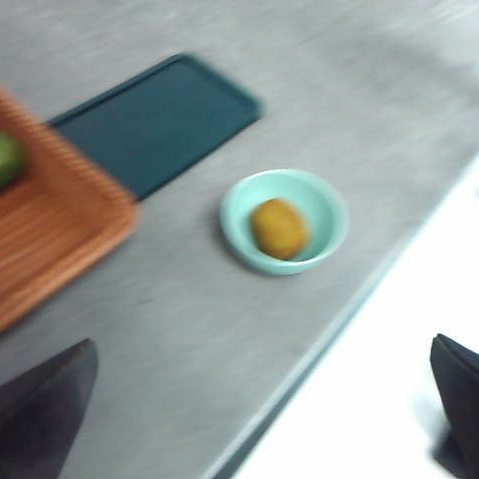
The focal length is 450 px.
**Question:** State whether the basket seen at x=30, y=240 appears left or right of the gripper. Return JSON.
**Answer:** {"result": "left"}

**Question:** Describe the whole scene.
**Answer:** A grey surface holds a mint-green bowl with a rounded yellow-brown object in it, a dark teal rectangular tray, and part of an orange-brown basket-like tray with a green item inside. Dark gripper fingers show at the lower left and right edges, and a bright white area lies beyond the edge of the surface.

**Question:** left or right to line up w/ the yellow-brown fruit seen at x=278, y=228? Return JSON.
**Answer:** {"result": "right"}

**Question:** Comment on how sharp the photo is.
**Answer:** The photo is fairly blurry, with soft edges throughout.

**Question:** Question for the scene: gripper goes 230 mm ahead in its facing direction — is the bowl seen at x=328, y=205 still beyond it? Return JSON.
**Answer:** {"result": true}

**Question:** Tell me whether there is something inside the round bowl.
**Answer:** Yes, the bowl has something in it.

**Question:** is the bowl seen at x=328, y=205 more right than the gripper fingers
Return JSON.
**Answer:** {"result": true}

